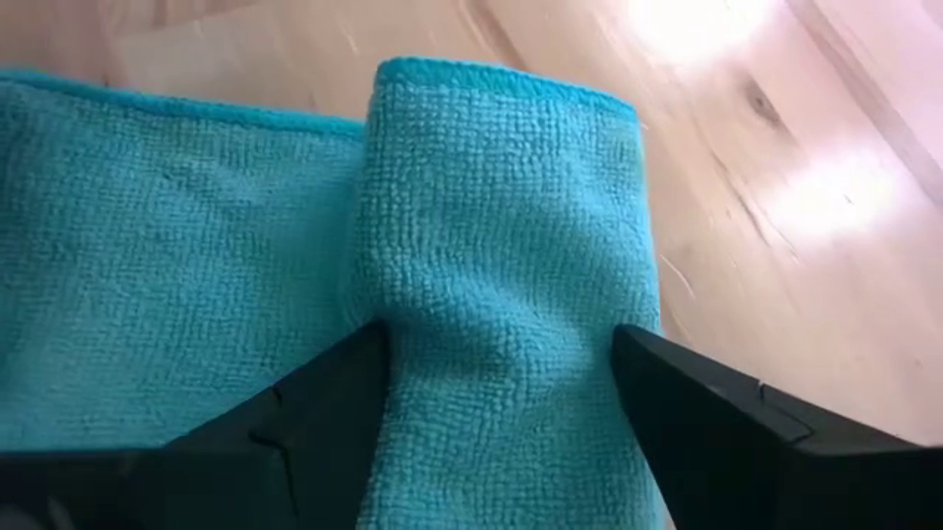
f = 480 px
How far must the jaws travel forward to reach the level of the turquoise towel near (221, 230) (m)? 0.012
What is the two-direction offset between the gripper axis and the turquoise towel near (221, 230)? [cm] 6.9 left, then 2.4 up
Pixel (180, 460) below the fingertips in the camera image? yes
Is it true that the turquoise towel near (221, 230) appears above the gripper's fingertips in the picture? yes
